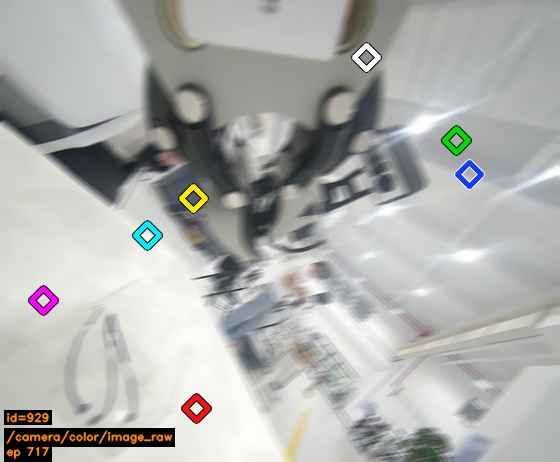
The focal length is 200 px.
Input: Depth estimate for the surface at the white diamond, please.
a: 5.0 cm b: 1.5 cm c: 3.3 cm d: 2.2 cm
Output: a
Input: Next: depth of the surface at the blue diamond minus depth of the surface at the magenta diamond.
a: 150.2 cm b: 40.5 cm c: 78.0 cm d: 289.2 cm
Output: d
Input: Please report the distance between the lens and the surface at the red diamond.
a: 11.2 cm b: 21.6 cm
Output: b
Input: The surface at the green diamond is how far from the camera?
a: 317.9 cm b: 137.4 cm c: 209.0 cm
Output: a
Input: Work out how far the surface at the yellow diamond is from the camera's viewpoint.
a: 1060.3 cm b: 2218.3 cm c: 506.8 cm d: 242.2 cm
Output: c
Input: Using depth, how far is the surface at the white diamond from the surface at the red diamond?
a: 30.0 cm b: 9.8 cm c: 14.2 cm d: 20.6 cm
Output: a
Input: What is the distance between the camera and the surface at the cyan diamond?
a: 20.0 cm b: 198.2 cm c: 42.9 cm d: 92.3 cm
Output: c
